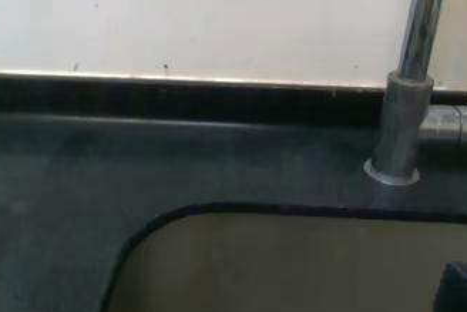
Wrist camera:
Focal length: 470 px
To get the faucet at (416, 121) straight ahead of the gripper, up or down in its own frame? The gripper should go down.
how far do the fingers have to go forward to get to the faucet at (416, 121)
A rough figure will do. I'd say 28 cm.
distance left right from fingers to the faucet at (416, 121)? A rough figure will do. Close to 17 cm right.
